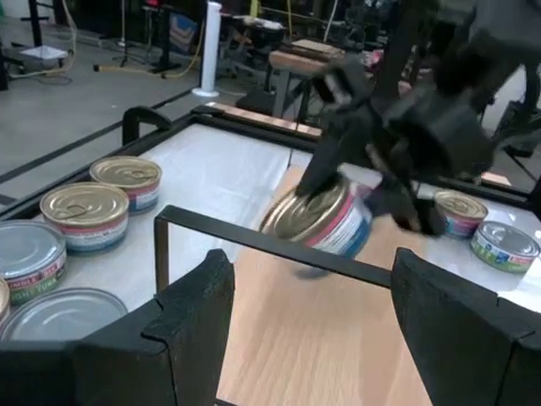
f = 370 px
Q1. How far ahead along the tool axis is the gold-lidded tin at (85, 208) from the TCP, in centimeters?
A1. 28.3 cm

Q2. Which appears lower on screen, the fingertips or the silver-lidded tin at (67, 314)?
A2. the silver-lidded tin at (67, 314)

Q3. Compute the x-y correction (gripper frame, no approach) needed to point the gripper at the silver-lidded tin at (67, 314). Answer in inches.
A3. 7.1 in to the left / 4.9 in down

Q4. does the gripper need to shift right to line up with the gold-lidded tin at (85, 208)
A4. no

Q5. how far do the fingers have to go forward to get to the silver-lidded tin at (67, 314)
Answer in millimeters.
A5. 147 mm

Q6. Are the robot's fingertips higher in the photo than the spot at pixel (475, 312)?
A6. yes

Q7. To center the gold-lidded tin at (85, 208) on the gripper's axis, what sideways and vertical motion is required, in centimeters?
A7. 22.6 cm to the left / 8.4 cm down

